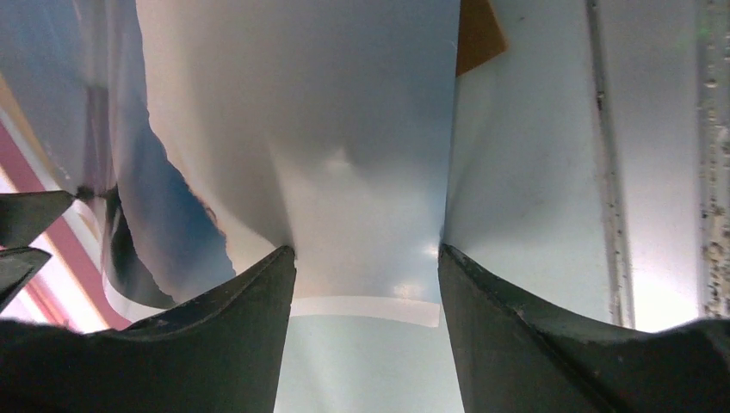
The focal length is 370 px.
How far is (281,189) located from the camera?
0.16 metres

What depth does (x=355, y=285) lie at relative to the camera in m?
0.18

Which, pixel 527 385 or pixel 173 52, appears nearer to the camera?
pixel 527 385

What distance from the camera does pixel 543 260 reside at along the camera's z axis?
0.426 feet

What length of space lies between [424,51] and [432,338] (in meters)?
0.13

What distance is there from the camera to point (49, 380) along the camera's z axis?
0.04m

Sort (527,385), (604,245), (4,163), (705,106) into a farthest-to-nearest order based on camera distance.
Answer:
(4,163) → (604,245) → (705,106) → (527,385)

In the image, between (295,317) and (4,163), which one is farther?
(4,163)

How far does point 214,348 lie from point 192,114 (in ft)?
0.41

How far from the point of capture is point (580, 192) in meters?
0.11

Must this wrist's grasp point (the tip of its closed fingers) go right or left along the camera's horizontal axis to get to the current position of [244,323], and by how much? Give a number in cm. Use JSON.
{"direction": "left", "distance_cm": 2.8}

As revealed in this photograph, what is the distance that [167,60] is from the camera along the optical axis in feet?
0.50

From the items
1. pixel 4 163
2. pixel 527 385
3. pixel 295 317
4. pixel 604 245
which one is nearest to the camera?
pixel 527 385

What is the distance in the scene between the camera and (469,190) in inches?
5.23

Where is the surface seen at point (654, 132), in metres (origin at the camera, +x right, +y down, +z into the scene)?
(0.078, -0.021, 0.100)

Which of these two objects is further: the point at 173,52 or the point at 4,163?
the point at 4,163

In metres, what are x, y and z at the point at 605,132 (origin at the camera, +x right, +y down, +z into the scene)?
(0.068, -0.021, 0.104)

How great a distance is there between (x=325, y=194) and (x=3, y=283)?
275mm

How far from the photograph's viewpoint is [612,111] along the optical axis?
0.10 metres

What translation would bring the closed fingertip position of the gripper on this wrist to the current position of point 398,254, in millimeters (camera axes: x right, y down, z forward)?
(14, 3, 13)

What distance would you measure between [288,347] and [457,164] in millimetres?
193

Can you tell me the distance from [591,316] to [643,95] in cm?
7.6

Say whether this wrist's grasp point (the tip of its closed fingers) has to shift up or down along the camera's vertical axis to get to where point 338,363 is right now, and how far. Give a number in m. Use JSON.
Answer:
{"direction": "down", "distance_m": 0.082}

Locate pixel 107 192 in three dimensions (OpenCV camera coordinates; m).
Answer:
(-0.212, -0.013, 0.298)

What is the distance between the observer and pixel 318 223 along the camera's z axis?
165 mm

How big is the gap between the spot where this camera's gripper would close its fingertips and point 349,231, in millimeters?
17

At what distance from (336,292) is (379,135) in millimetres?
91
